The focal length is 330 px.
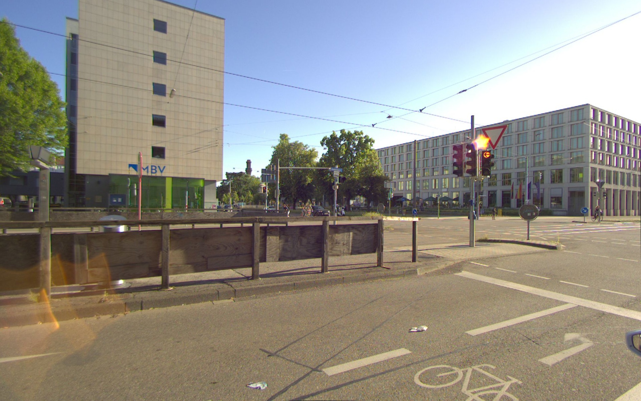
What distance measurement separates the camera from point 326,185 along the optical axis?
7118cm

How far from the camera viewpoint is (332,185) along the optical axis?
7387cm

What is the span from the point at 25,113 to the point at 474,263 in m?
29.7

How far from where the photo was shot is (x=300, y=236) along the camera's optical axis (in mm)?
6261

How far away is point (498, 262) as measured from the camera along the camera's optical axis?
825cm

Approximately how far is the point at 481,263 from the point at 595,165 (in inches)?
3361

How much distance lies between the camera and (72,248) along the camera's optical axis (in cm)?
447

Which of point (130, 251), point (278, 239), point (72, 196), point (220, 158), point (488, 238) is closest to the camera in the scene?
point (130, 251)

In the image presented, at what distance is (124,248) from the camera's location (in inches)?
189

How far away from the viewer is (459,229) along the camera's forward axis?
18944 millimetres

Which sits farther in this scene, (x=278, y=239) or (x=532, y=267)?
(x=532, y=267)

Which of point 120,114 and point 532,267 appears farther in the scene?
point 120,114

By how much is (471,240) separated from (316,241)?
8.79 metres

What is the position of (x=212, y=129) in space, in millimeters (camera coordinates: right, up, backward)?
(-12946, 8249, -38612)

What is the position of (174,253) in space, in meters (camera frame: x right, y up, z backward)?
(-2.32, -0.76, -5.14)

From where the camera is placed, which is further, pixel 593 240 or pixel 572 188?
pixel 572 188

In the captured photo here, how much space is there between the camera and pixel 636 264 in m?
8.40

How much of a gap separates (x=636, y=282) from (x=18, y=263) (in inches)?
410

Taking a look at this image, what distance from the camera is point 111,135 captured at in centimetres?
3356

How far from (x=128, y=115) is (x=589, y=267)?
38.9 meters

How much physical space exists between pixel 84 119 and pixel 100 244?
3549 centimetres

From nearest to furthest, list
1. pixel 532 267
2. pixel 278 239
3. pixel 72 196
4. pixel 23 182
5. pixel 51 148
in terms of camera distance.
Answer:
pixel 278 239, pixel 532 267, pixel 51 148, pixel 72 196, pixel 23 182

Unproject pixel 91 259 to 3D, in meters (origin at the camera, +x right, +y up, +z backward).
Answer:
(-3.22, -0.75, -4.59)
